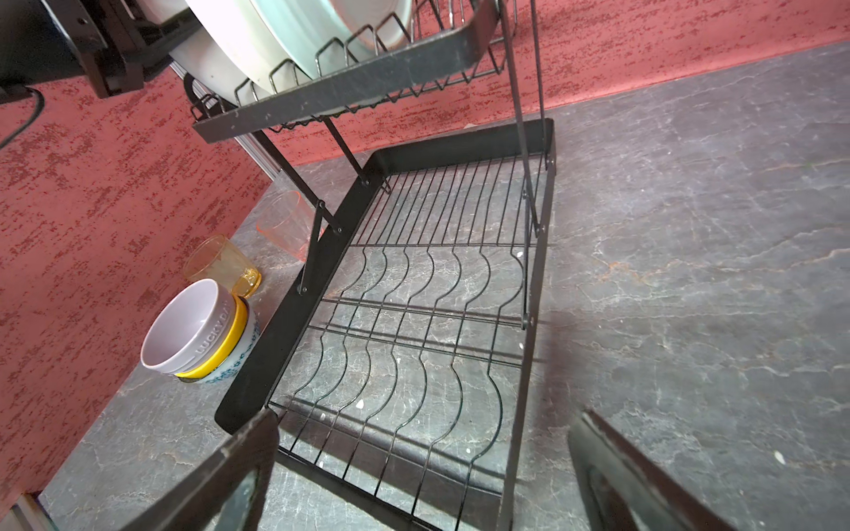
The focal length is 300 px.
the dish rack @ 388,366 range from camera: 13.1 inches
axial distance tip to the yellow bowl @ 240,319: 10.0 inches
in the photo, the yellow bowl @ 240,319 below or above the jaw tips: above
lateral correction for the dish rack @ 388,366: left 1.3 inches
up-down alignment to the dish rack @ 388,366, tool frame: down 6.4 inches
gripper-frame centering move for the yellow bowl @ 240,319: left 9.0 inches, then down 6.1 inches
